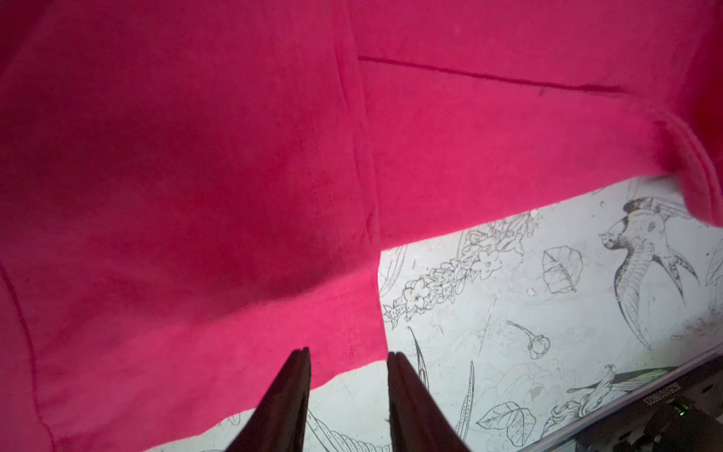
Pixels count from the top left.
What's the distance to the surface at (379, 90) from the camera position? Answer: 11.7 cm.
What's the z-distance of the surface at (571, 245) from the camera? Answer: 17.9 cm.
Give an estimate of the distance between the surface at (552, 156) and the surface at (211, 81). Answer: 18.3 cm.
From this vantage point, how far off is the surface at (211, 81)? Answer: 10.1 cm.
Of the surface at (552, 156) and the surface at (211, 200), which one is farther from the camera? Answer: The surface at (552, 156).
